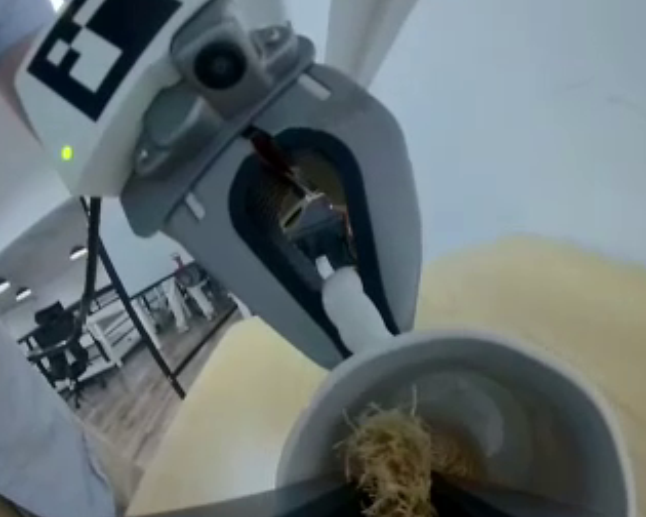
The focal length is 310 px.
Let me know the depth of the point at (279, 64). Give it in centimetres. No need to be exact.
roughly 12 centimetres

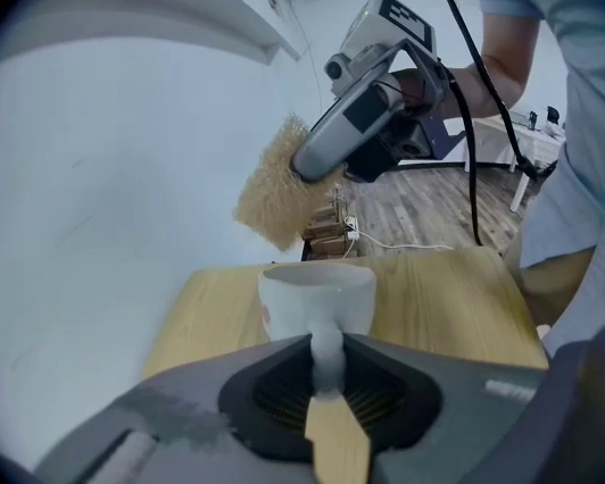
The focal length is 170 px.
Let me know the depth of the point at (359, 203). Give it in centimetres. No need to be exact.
roughly 150 centimetres

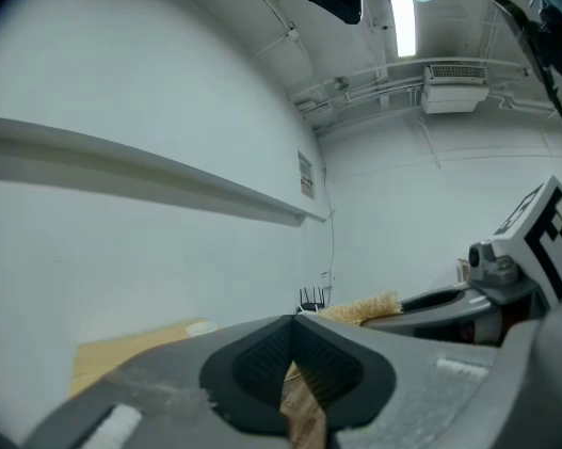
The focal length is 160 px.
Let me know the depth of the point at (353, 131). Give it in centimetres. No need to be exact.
roughly 223 centimetres

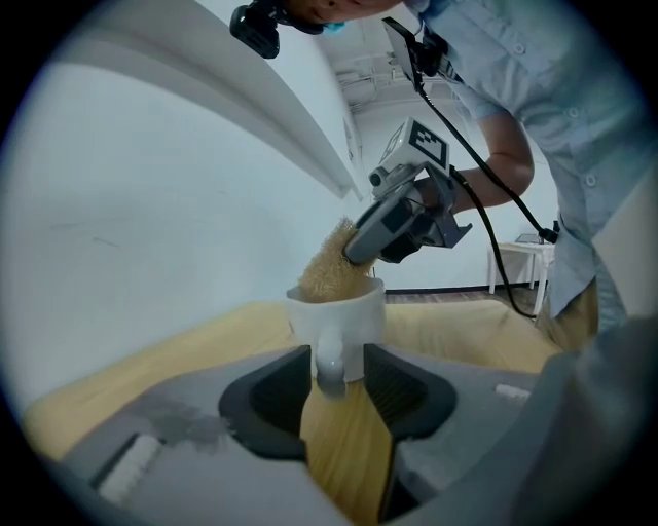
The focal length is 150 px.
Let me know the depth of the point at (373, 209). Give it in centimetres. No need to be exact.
roughly 20 centimetres

